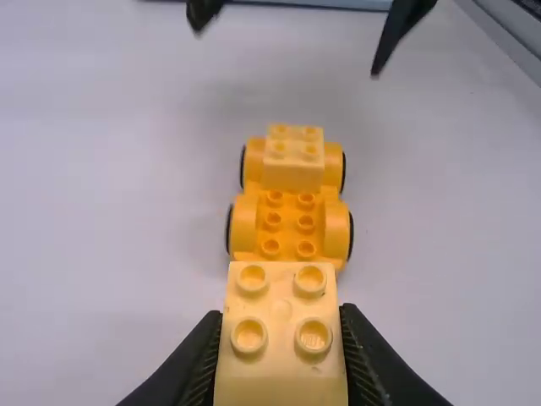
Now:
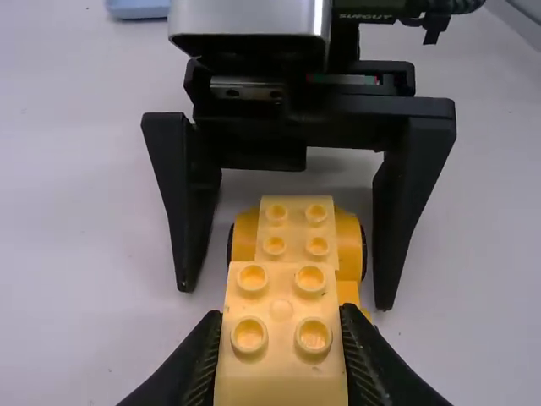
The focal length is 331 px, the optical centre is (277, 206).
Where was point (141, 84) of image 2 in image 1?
[159, 49]
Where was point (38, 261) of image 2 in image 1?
[79, 171]
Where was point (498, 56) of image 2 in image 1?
[468, 51]
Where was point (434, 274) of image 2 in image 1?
[397, 197]
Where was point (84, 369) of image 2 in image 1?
[122, 241]
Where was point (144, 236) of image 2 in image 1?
[167, 159]
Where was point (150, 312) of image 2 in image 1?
[172, 209]
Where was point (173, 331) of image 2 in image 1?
[191, 222]
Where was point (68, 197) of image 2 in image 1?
[101, 129]
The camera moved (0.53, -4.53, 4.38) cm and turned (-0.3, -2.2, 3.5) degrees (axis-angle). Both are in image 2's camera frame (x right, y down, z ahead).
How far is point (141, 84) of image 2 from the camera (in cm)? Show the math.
Same point in image 1: (159, 49)
Lens distortion: small
With the camera's turn undone = (159, 49) rotated by (0.3, 2.2, -3.5) degrees = (164, 56)
Disparity in y = 56 − 84 = -28 px
Pixels from centre = 56 − 206 = -150 px
Depth = (focal length × move down − pixels from centre × move ahead) / disparity = (331 × (-4.53) − (-150) × 4.38) / (-28) = (-1499.43 − (-657)) / (-28) = -842.43 / (-28) = 30.1 cm
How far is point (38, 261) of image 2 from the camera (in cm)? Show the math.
Same point in image 1: (79, 171)
Lens distortion: small
With the camera's turn undone = (79, 171) rotated by (0.3, 2.2, -3.5) degrees = (94, 182)
Disparity in y = 182 − 261 = -79 px
Pixels from centre = 182 − 206 = -24 px
Depth = (focal length × move down − pixels from centre × move ahead) / disparity = (331 × (-4.53) − (-24) × 4.38) / (-79) = (-1499.43 − (-105.12)) / (-79) = -1394.31 / (-79) = 17.6 cm
